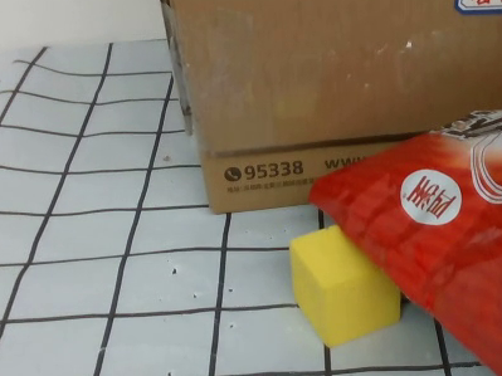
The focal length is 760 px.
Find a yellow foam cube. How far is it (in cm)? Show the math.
Pixel: (349, 299)
Opposite edges: (323, 230), (362, 335)
Apparent span = sqrt((362 - 323)**2 + (335 - 230)**2) = 112 px
Real span ~ 4.6 cm
Distance from the camera = focal length * real span / apparent span = 760 * 4.6 / 112 = 31.2 cm
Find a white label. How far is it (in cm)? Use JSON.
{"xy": [430, 193], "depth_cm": 27.3}
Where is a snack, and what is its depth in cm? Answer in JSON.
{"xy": [492, 214], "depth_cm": 24.4}
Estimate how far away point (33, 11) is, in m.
0.54
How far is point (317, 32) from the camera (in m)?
0.32
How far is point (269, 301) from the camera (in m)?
0.33
